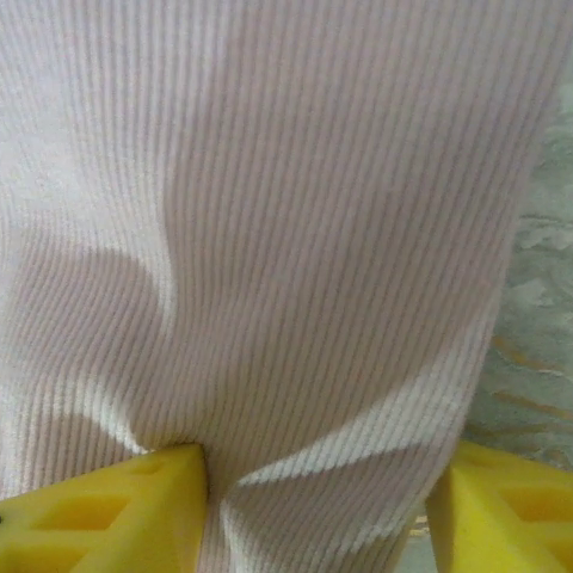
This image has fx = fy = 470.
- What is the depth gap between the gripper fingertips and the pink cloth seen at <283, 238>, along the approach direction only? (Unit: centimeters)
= 0.5
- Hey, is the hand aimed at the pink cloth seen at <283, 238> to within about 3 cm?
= No.
